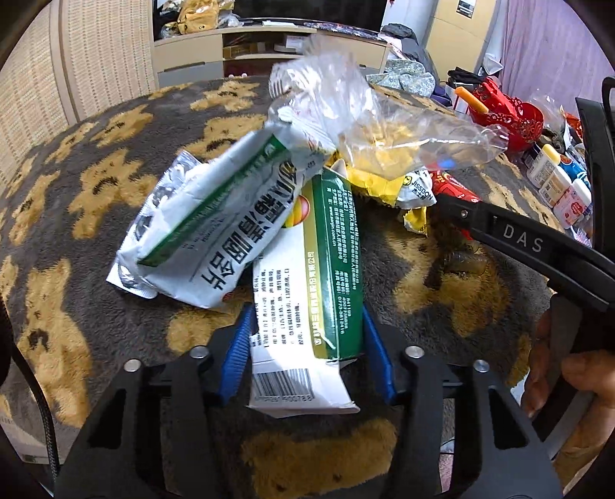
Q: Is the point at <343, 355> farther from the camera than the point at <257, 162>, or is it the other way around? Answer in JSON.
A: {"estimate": "point at <343, 355>"}
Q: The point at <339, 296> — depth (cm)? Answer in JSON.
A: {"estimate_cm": 9.8}
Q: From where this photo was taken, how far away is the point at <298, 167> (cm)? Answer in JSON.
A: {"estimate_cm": 9.8}
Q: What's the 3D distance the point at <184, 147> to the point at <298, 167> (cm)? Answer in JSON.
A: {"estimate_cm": 17.3}
